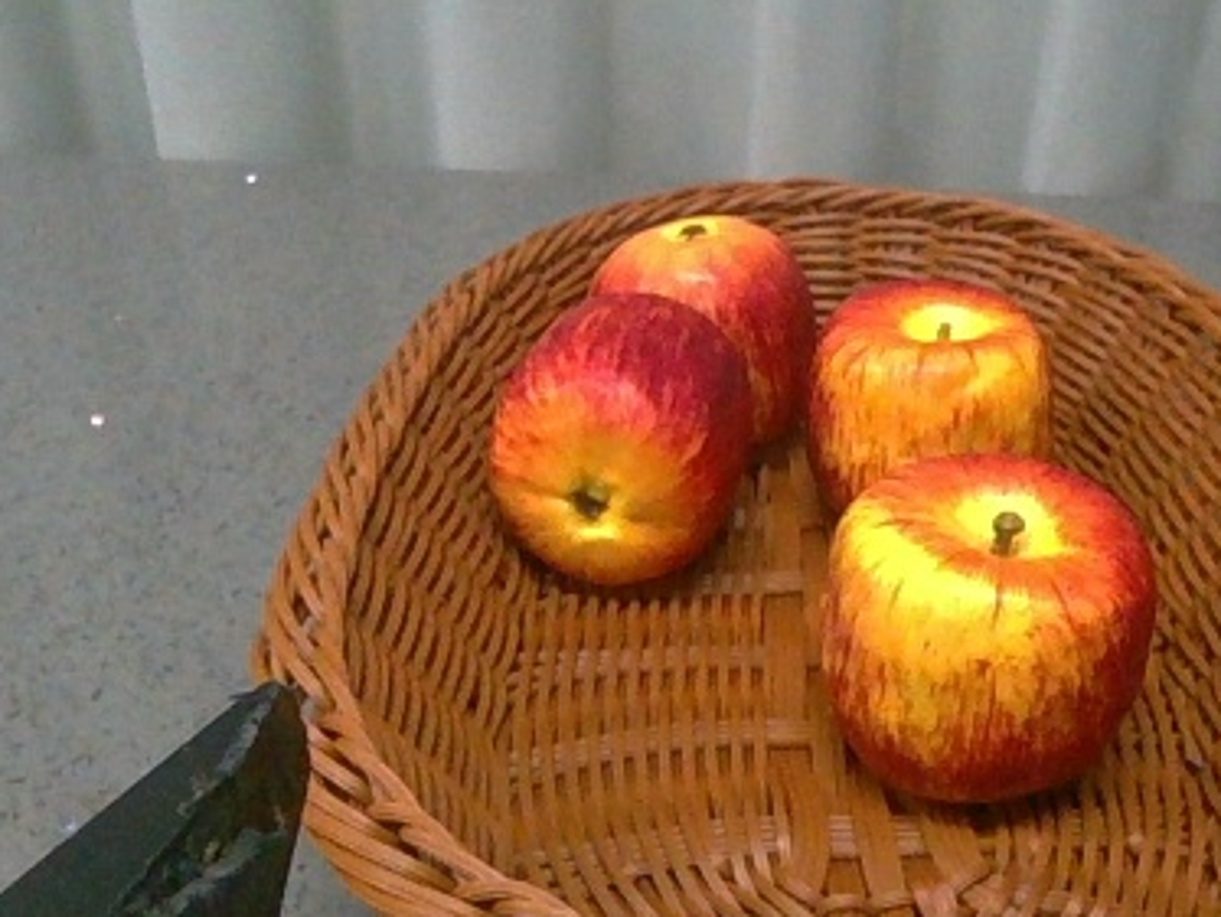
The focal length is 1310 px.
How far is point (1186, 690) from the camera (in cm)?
30.6
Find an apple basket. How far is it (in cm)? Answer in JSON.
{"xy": [595, 794], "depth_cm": 27.9}
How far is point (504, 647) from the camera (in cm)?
31.6
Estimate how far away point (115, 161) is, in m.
0.680
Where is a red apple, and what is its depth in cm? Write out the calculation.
Position in the image: (928, 363)
Endpoints: (810, 409), (1043, 346)
Size in the image = √((1043 − 810)² + (409 − 346)²) = 241 px
True size ≈ 6.3 cm
Depth = focal length × true size ÷ size in the image = 1310 × 6.3 ÷ 241 = 34.2 cm
